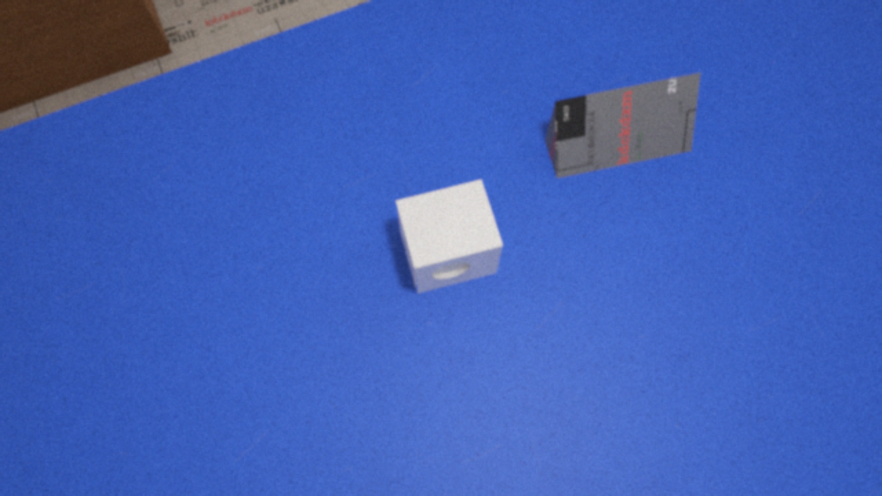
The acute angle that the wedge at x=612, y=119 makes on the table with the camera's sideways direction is 13°.
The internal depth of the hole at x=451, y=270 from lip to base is 0.5cm.
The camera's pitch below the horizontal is 69°.
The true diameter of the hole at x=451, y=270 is 3.0cm.
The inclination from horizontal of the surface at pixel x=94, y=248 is 0°.
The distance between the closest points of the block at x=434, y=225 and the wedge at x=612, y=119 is 7.5cm.
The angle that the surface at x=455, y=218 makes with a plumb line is 90°.
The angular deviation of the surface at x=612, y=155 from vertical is 31°.
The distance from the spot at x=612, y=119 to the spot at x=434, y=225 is 17.8cm.
